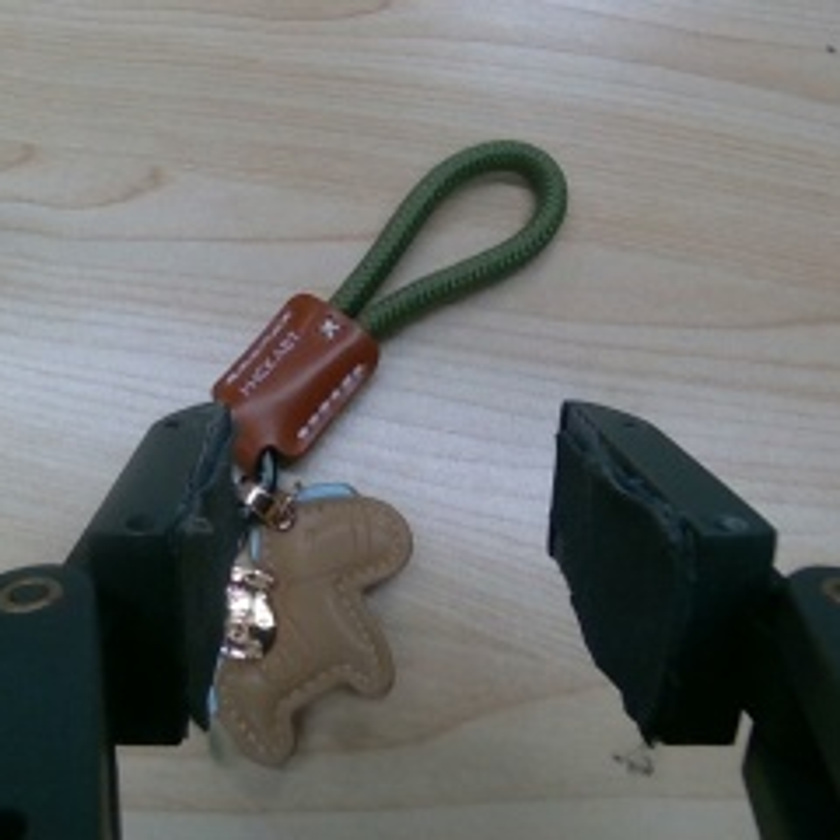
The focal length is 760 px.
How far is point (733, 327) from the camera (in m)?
0.18
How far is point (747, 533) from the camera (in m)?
0.07
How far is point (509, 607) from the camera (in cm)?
16.3
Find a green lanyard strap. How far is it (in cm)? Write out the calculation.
Location: (502, 155)
Edge pixels: (348, 314), (552, 161)
Apparent span = sqrt((552 - 348)**2 + (314 - 161)**2) = 255 px
Actual span ~ 6.1 cm
Distance = focal length * actual span / apparent span = 760 * 6.1 / 255 = 18.2 cm
